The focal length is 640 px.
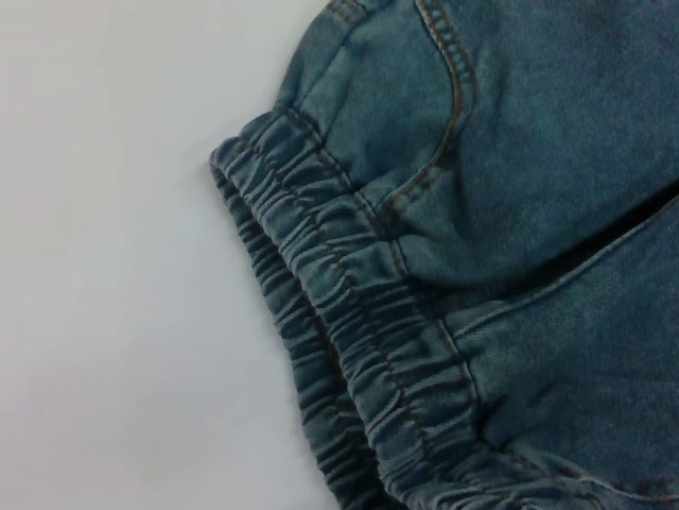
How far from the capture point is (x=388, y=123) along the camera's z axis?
0.265 m

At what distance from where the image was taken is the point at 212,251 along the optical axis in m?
0.267

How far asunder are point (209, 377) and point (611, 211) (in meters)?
0.166

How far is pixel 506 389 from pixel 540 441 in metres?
0.021

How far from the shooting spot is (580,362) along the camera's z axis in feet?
0.762

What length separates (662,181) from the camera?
0.804ft

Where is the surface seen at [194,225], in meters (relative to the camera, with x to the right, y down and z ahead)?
(-0.058, -0.014, 0.271)

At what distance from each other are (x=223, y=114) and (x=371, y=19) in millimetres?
75

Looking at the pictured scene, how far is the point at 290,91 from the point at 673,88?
0.497ft

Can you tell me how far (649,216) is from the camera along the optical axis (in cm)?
24.2

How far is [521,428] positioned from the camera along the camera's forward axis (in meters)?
0.233

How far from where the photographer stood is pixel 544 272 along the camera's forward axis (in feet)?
0.799

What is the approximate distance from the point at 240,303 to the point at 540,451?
12.4 centimetres

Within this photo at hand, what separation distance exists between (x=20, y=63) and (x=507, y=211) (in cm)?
23.0

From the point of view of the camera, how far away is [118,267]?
0.271m

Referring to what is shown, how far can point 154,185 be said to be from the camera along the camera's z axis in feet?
0.911

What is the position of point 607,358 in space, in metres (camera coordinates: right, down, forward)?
(0.098, 0.036, 0.233)

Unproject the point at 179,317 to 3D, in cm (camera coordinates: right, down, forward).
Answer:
(-6.2, 2.4, 26.2)
